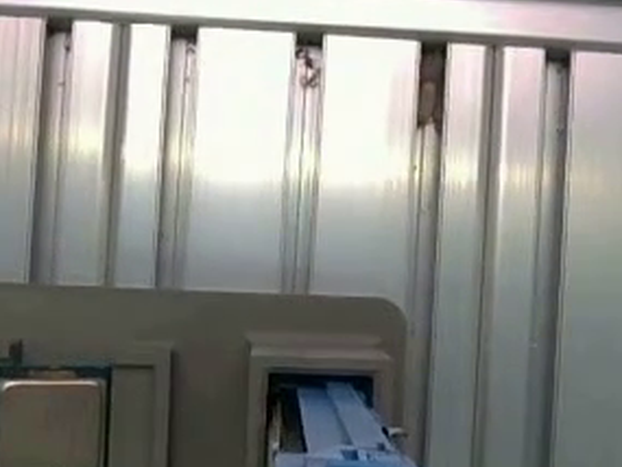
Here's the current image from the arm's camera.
**Question:** Measure the straight-line distance from the point at (372, 358) to the point at (337, 145). Answer in inches. Tell me briefly.
**Answer:** ~3.0 inches

**Question:** Measure the straight-line distance from the point at (341, 88) to the point at (489, 230). Answer in inches. Tell me briefly.
**Answer:** ~2.6 inches

**Question:** Measure the straight-line distance from the point at (262, 304) to the point at (5, 199). Answer in inches. Tell me briefly.
**Answer:** ~3.5 inches

**Question:** Check if the point at (372, 358) is closer to camera than the point at (337, 145).
**Answer:** Yes.

**Question:** Could you estimate how far the point at (489, 230) is from the camera in inches? Tell me briefly.
**Answer:** 11.1 inches or so.

**Question:** Estimate the camera's range to the point at (64, 409). Answer in inches. Answer in a sentence.
**Answer:** The depth is 10.0 inches.

**Question:** Depth of the point at (262, 304) from the viewer in inches? Tell me briefly.
**Answer:** 10.5 inches from the camera.

